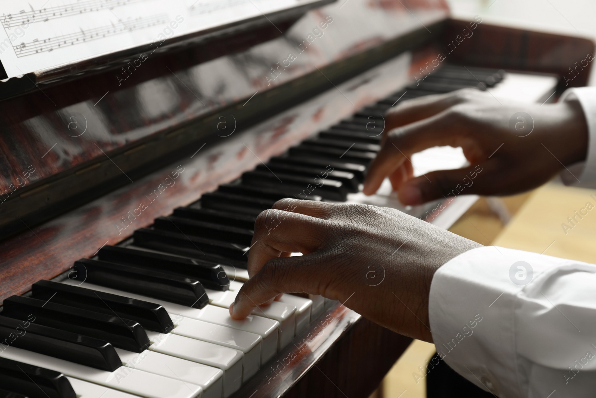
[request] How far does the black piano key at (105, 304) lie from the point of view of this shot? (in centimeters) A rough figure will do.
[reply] 54cm.
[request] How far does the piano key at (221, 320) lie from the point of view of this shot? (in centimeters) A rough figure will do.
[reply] 54cm.
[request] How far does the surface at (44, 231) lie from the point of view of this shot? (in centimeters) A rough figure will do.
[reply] 61cm.
